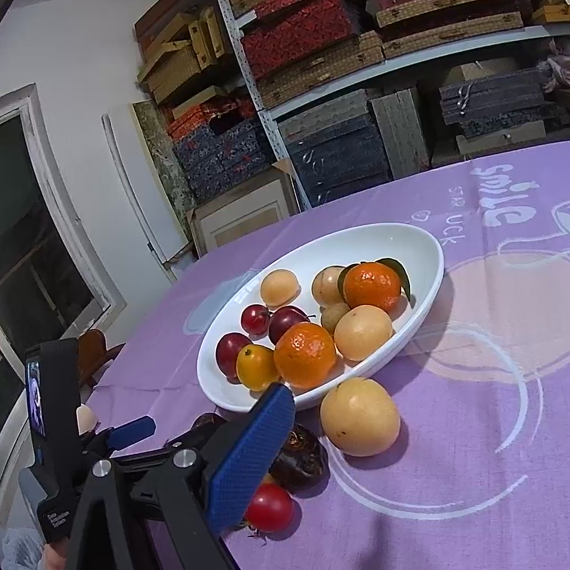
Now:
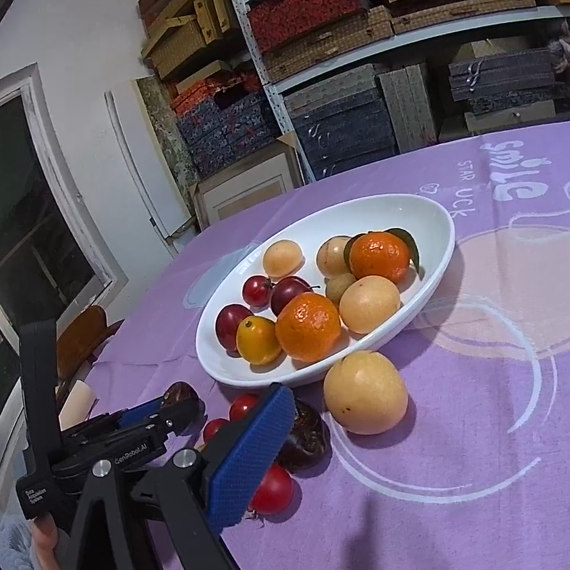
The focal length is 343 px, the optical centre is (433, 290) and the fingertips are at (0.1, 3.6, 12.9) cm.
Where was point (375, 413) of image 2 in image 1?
[369, 436]
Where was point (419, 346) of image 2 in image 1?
[411, 372]
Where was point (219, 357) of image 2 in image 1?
[220, 383]
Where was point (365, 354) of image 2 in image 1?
[359, 381]
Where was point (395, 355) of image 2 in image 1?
[388, 381]
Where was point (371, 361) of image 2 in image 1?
[365, 388]
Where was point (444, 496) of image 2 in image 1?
[437, 513]
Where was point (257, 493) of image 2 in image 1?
[259, 510]
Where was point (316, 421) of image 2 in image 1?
[314, 445]
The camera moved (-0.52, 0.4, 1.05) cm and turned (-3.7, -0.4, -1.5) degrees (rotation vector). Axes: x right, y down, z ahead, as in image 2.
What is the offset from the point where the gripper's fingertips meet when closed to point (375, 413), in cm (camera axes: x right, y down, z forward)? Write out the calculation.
Same point in image 1: (369, 436)
Lens distortion: too large to triangulate
Estimated depth: about 16.3 cm
Right of the camera: about -2.9 cm
Down from the camera: about 6.2 cm
Offset = (right, down, depth) - fingertips = (-2.9, 6.2, 16.3) - (0.1, 3.6, 12.9) = (-3.0, 2.6, 3.4) cm
If I closed now, would that point be between the fingertips? no
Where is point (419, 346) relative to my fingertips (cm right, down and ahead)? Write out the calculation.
Same point in image 1: (411, 372)
Lens distortion: small
Without the rotation = (411, 372) rotated by (3.7, 0.4, 1.5) degrees = (412, 348)
Disparity in x = 412 - 419 = -7 px, too small to triangulate
Estimated depth: about 23.3 cm
Right of the camera = (x - centre x) * depth / focal length = (419 - 433) * 23.3 / 343 = -1.0 cm
Down from the camera = (y - centre y) * depth / focal length = (346 - 290) * 23.3 / 343 = 3.8 cm
Offset = (right, down, depth) - fingertips = (-1.0, 3.8, 23.3) - (0.1, 3.6, 12.9) = (-1.1, 0.2, 10.4) cm
If I closed now, would that point be between the fingertips? no
